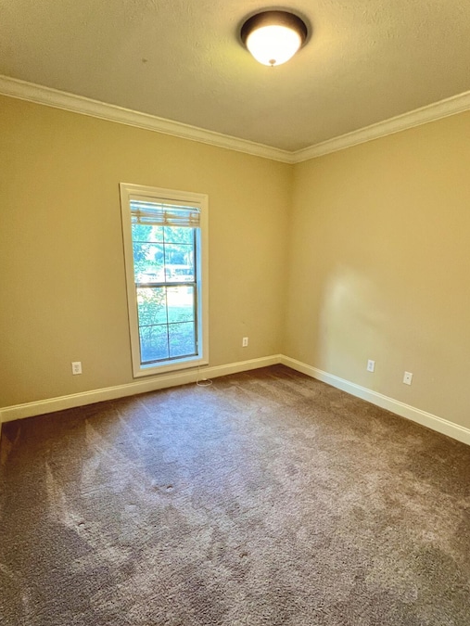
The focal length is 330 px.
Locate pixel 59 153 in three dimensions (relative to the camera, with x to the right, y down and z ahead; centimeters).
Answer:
(-136, -122, 270)

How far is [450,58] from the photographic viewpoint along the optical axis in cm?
199

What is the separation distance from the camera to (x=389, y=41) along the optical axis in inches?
73.4

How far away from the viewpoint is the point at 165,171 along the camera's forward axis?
126 inches

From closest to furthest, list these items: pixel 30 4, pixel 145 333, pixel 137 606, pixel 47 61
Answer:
pixel 137 606, pixel 30 4, pixel 47 61, pixel 145 333

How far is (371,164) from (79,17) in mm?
2428

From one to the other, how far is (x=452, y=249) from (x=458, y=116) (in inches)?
36.8

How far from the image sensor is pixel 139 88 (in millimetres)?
2486

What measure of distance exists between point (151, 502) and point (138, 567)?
1.35ft

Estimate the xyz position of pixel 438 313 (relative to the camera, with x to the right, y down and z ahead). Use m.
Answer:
(1.67, 0.02, 2.63)

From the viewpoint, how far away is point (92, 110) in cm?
275

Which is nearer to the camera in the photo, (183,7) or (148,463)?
(183,7)

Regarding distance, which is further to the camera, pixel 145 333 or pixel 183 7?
pixel 145 333

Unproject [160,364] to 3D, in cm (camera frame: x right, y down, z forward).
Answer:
(-78, 57, 342)

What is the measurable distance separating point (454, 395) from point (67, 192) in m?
3.54

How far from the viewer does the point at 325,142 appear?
3446 mm

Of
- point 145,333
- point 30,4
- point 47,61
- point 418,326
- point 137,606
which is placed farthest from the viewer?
point 145,333

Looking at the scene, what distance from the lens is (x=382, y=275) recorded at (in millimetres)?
3051

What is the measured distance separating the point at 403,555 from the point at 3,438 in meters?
2.78

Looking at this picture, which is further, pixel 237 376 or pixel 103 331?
pixel 237 376

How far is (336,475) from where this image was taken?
208 cm

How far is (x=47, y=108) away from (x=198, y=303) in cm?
199

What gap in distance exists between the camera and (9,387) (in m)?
2.69
